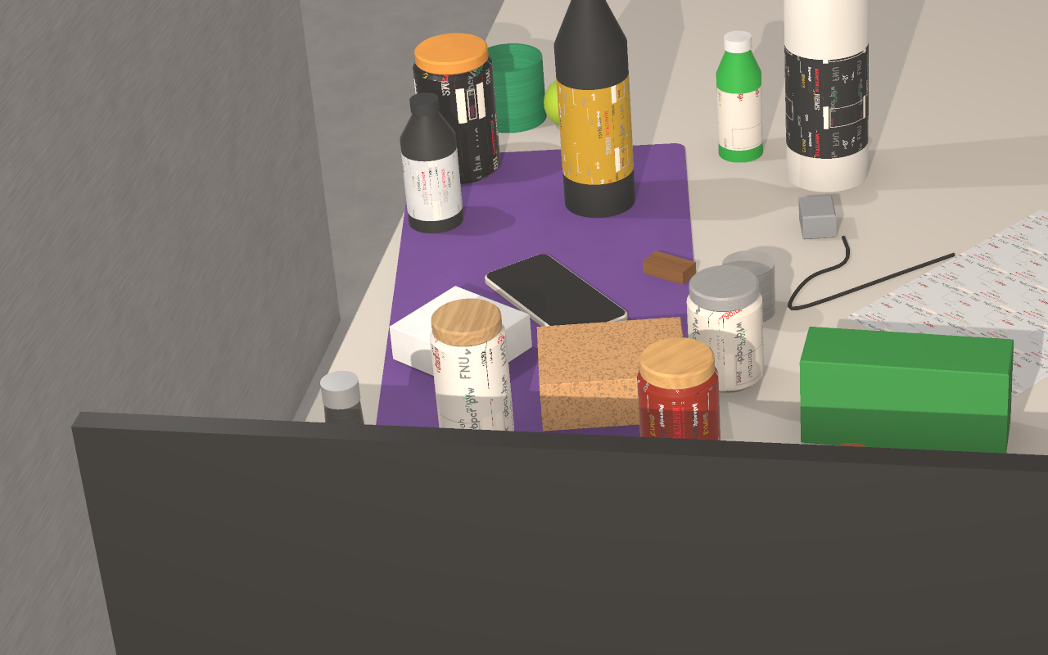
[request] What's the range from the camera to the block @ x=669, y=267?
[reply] around 8.0 feet
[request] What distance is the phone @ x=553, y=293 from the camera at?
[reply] around 8.0 feet
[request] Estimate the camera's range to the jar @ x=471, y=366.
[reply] around 7.0 feet
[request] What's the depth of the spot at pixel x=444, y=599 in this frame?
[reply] around 5.8 feet
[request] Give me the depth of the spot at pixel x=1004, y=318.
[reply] around 7.7 feet
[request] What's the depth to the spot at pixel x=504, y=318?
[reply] around 7.7 feet
